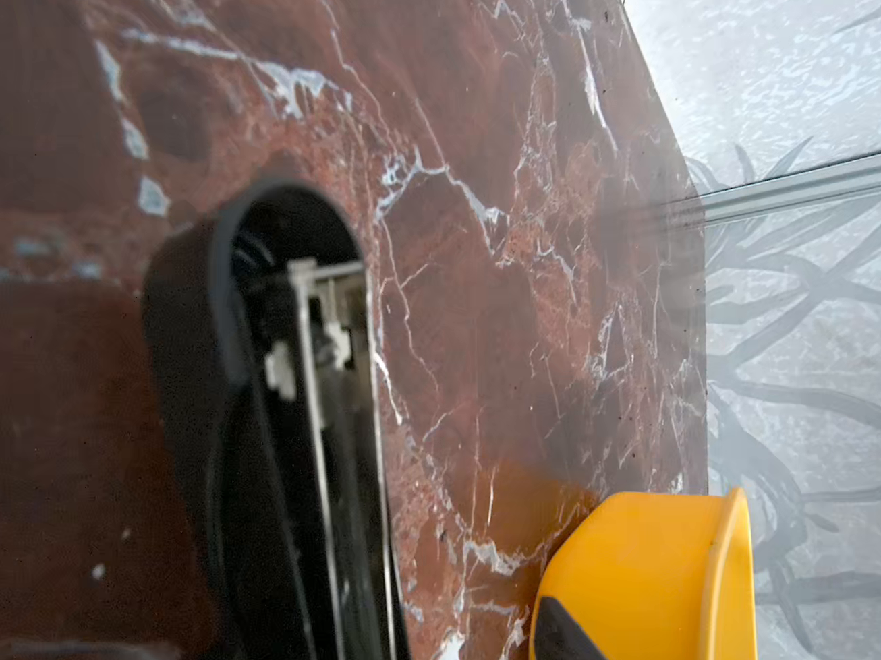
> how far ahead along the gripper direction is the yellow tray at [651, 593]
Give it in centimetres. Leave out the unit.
5.0
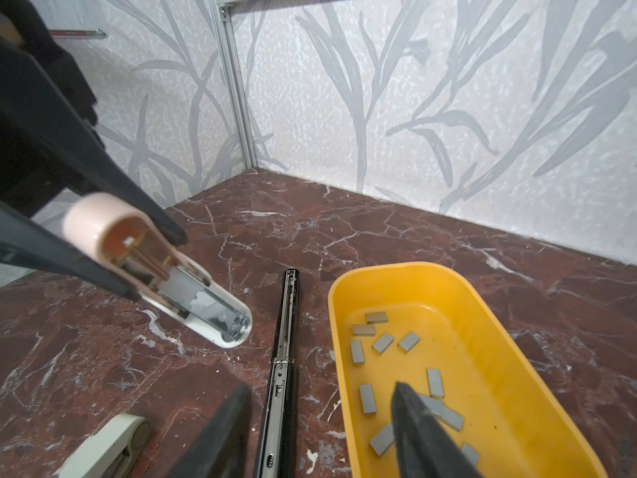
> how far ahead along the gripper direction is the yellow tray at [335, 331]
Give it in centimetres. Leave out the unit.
14.1
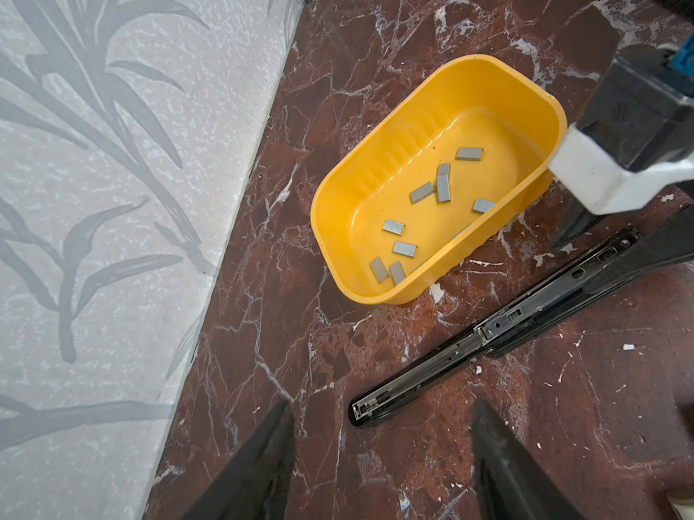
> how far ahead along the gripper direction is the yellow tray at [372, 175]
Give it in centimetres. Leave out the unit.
31.5
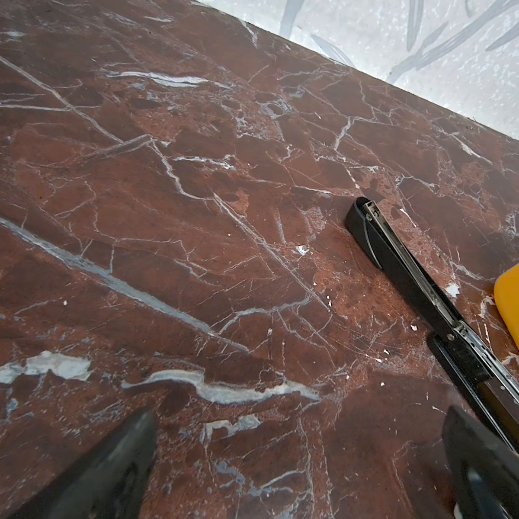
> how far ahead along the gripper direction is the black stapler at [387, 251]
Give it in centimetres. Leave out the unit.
18.4
